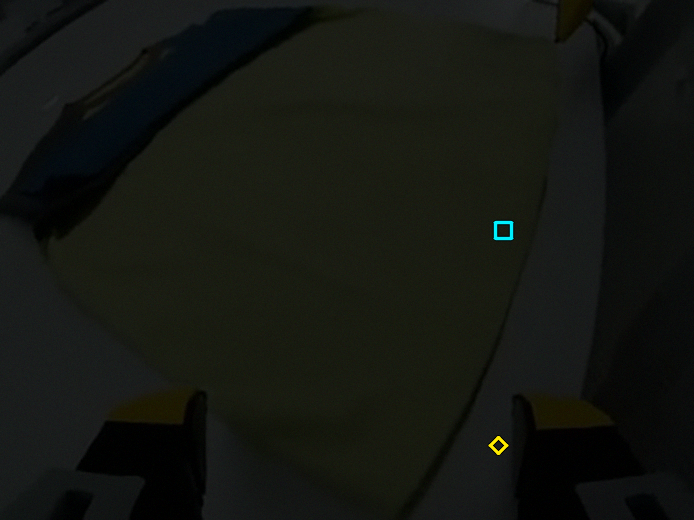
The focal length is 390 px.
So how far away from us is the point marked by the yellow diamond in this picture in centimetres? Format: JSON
{"value_cm": 11.8}
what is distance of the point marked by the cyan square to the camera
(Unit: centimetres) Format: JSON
{"value_cm": 16.9}
